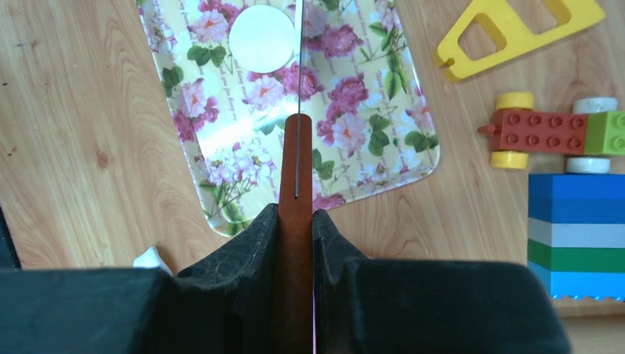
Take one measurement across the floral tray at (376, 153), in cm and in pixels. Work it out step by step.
Real span ≈ 21.4 cm
Edge pixels: (174, 123), (407, 48)
Span in pixels = √((407 − 174)² + (123 − 48)²) = 245 px
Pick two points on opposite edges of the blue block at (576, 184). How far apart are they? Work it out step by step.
Real span ≈ 1.9 cm
Edge pixels: (576, 174), (576, 198)
Span in pixels = 198 − 174 = 24 px
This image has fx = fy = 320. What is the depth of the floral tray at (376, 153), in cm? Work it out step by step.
Depth = focal length × real span ÷ span in pixels = 320 × 21.4 ÷ 245 = 28.0 cm
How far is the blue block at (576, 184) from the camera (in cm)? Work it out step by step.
Depth = focal length × real span ÷ span in pixels = 320 × 1.9 ÷ 24 = 25.3 cm
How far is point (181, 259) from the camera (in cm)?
30.2
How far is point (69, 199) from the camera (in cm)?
30.8
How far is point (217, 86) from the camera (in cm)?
29.0
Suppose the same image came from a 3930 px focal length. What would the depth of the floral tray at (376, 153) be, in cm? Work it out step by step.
Depth = focal length × real span ÷ span in pixels = 3930 × 21.4 ÷ 245 = 343.3 cm
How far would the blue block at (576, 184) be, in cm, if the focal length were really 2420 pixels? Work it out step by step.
Depth = focal length × real span ÷ span in pixels = 2420 × 1.9 ÷ 24 = 191.6 cm
